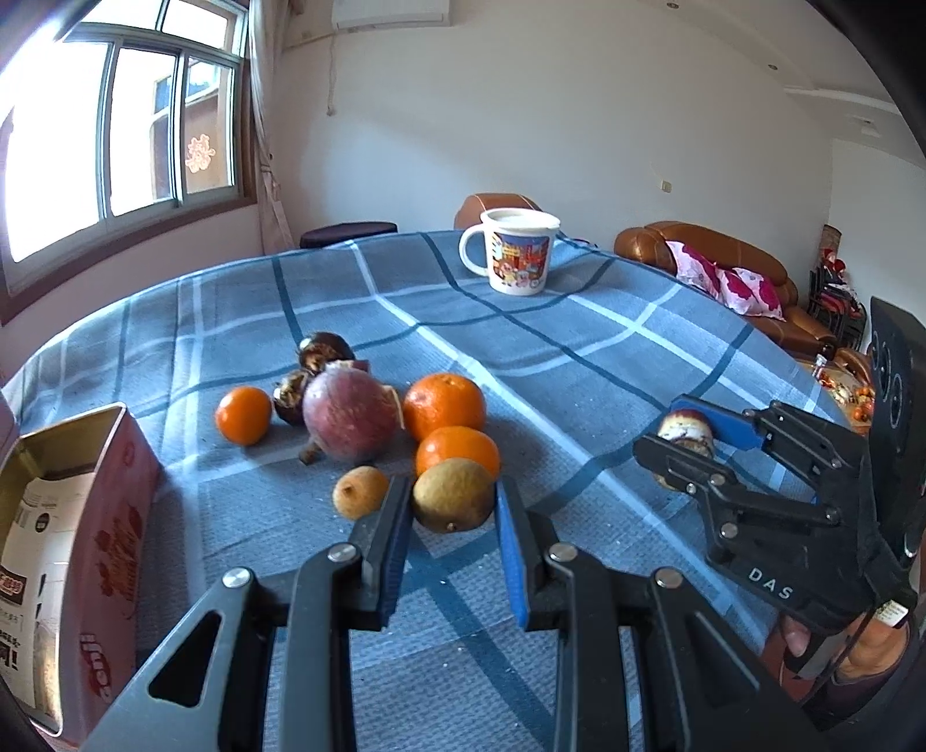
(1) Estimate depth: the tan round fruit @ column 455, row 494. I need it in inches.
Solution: 4.2 in
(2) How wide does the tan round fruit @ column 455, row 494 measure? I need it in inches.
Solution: 1.0 in
